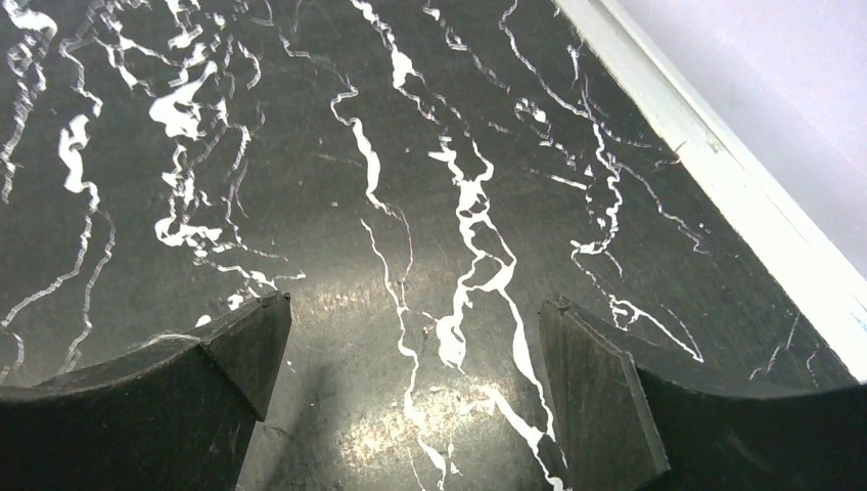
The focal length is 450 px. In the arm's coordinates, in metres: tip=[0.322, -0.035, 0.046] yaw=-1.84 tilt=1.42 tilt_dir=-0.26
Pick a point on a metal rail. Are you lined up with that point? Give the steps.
Metal rail: at (716, 164)
Spot straight below the gripper: (416, 337)
Error right in the image ≈ 0.151 m
Error up in the image ≈ 0.087 m
Image right, in the arm's axes = (cos(yaw), sin(yaw)) = (cos(-1.84), sin(-1.84)) = (-0.266, -0.964)
Image up, in the arm's axes = (-sin(yaw), cos(yaw)) = (0.964, -0.266)
Move = error right · image right + error up · image up = 0.151 · (-0.266, -0.964) + 0.087 · (0.964, -0.266) = (0.044, -0.169) m
Goal = tip + move = (0.322, -0.035) + (0.044, -0.169) = (0.366, -0.204) m
Distance to move = √(0.044² + (-0.169)²) = 0.175 m
Lined up (within 0.02 m)? 0.175 ≥ 0.02, so no
